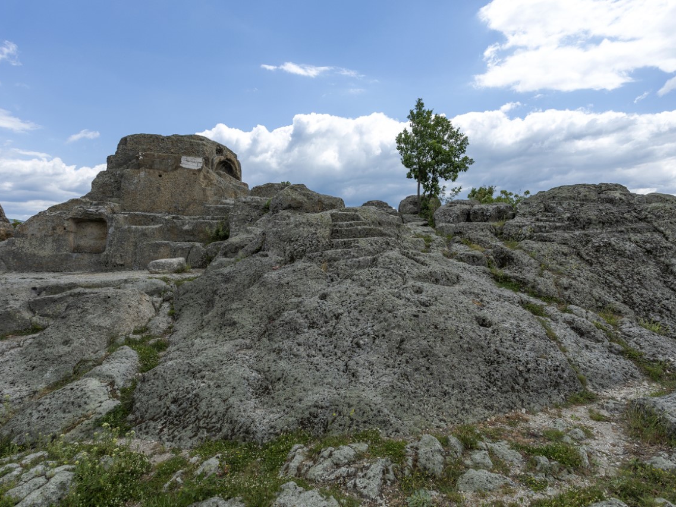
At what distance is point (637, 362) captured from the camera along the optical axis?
21.8 feet

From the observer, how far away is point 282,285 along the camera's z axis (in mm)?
8151

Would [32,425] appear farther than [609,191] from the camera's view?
No

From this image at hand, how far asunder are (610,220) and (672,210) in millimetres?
1491

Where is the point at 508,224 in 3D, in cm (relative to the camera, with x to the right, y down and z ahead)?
(530, -88, 1189)

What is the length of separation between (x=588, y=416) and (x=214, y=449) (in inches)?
199

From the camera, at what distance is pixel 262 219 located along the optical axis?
1344 centimetres

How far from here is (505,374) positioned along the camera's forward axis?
228 inches

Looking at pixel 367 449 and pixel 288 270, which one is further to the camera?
pixel 288 270

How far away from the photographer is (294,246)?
31.4 feet

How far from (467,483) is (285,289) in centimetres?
500

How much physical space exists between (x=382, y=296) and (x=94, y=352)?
551cm

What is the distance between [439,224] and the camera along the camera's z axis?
14.0 meters

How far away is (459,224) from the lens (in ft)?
42.1

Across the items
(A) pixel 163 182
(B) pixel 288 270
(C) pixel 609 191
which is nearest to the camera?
(B) pixel 288 270

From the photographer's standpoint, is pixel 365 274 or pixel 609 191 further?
pixel 609 191

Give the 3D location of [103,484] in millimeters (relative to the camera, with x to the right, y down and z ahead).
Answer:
(-2534, 2496, 4138)

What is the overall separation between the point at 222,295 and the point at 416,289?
4346 mm

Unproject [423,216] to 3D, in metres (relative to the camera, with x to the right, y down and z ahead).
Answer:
(5.30, -2.29, 23.85)

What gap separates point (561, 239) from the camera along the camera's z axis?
1033 centimetres

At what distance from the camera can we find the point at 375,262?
863 cm

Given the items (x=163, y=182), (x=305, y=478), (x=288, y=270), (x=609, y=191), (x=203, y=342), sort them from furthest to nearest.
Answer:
(x=163, y=182)
(x=609, y=191)
(x=288, y=270)
(x=203, y=342)
(x=305, y=478)

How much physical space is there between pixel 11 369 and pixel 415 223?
14341 millimetres
